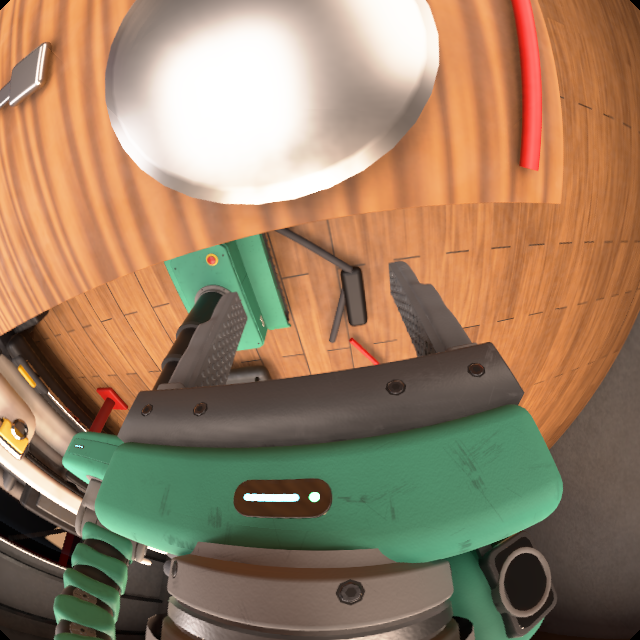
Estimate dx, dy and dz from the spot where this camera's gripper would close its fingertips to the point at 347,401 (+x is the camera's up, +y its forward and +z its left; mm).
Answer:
(-35, -93, -10)

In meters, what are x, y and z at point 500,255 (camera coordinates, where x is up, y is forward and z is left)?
(0.327, 1.122, -0.916)

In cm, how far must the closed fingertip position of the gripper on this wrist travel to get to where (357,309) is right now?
111.3

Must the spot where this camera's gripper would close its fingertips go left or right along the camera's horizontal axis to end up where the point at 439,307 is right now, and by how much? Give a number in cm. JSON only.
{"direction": "right", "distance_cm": 5.1}

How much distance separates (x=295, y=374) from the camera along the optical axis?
159.8 centimetres

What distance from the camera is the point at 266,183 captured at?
0.168 meters

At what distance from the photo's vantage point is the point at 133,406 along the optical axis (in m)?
0.068

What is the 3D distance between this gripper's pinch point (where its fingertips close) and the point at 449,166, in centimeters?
18.9

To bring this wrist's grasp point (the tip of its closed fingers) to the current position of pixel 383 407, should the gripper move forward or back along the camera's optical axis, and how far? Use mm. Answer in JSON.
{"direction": "back", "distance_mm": 97}

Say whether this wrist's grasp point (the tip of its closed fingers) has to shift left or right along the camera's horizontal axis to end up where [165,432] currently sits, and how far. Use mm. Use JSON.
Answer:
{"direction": "left", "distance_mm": 38}

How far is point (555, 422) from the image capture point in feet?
7.535

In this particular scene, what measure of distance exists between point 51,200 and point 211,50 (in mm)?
294

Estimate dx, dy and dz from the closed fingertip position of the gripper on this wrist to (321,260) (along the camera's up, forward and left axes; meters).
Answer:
(0.247, 1.017, -0.010)

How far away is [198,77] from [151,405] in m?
0.201

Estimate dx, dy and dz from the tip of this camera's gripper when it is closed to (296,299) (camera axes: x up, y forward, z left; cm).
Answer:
(8.2, 113.6, 11.0)

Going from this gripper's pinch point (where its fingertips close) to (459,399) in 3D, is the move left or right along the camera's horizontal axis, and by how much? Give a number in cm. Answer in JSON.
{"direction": "right", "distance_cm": 3.4}

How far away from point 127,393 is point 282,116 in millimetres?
2440

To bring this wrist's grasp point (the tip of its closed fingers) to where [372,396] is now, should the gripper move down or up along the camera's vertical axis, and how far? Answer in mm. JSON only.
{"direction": "down", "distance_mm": 34}

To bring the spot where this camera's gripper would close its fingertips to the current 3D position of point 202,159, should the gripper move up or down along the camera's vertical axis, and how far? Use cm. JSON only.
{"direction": "up", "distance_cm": 9.8}

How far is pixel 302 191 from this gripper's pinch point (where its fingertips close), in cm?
7.9
